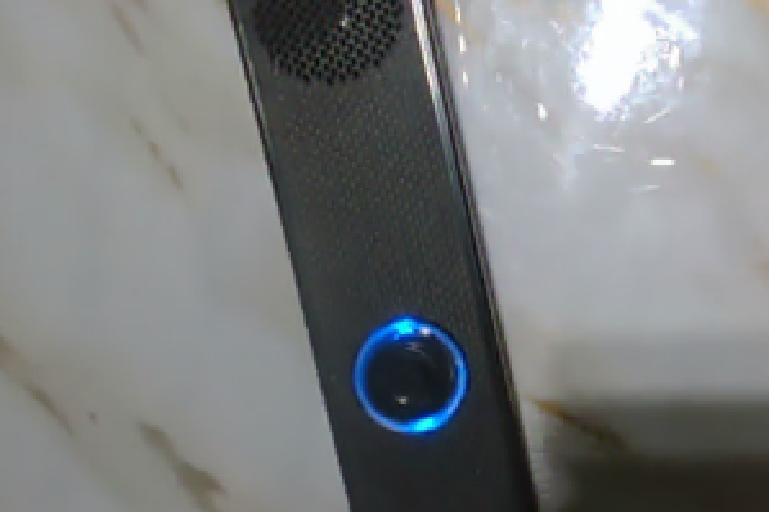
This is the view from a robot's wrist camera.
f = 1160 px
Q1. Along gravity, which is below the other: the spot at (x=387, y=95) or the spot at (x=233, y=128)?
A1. The spot at (x=233, y=128).

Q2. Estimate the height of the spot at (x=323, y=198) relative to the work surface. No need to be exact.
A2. 6 cm.

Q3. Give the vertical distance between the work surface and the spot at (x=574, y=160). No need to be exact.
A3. 0 cm.

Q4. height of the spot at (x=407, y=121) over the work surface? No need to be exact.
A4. 5 cm.

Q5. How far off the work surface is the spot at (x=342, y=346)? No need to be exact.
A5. 5 cm.

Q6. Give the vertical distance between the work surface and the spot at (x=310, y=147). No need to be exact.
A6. 6 cm.

